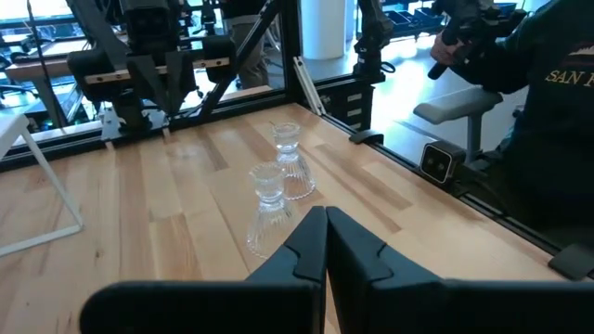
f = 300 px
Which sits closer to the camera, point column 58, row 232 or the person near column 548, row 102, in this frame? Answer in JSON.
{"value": "point column 58, row 232"}
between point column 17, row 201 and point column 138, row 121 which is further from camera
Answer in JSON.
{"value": "point column 138, row 121"}
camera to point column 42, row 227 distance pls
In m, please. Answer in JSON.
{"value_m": 0.403}
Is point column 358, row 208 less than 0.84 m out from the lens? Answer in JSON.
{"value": true}
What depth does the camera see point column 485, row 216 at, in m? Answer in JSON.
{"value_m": 0.363}
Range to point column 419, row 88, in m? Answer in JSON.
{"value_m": 3.370}
